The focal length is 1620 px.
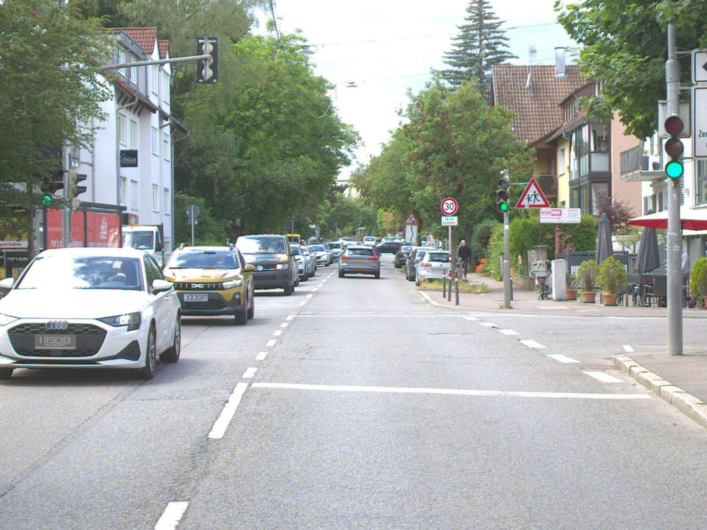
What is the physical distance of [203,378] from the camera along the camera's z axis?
18.0 metres

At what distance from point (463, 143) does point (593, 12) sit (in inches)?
1232

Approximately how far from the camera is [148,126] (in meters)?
72.8

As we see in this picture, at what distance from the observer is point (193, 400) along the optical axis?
15.7 metres

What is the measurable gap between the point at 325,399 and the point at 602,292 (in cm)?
2818

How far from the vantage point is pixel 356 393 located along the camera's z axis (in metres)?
16.5

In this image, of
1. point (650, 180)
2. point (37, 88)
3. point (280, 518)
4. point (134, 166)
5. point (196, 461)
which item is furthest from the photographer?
point (134, 166)

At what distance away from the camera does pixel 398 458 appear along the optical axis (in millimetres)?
11726

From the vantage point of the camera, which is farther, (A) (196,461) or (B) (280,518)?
(A) (196,461)

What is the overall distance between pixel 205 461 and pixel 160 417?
9.35 feet

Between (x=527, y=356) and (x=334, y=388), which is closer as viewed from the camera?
(x=334, y=388)

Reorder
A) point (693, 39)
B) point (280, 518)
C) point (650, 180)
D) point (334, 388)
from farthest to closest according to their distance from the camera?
point (650, 180)
point (693, 39)
point (334, 388)
point (280, 518)

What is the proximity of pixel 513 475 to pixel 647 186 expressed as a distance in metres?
58.6

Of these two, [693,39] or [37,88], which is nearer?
[693,39]

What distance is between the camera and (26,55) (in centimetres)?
2763

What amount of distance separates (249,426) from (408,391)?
3827 millimetres

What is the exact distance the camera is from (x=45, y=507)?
375 inches

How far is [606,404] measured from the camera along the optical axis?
1625 cm

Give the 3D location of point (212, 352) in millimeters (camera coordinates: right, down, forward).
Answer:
(-1951, 1208, 22442)

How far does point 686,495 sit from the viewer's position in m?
10.4

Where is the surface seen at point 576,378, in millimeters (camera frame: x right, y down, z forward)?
(2669, 1347, 19347)

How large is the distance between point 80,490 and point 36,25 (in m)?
21.5

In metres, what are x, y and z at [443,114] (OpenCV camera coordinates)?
(3.10, -5.13, 55.59)
